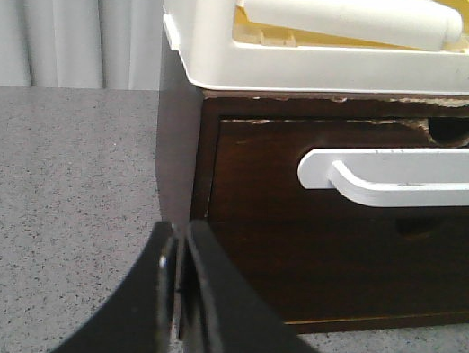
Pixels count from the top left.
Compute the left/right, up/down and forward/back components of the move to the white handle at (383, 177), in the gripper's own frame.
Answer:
right: 135 mm, down: 62 mm and forward: 163 mm
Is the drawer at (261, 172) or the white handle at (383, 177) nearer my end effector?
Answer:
drawer
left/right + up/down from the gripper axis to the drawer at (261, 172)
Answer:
right: 55 mm and down: 57 mm
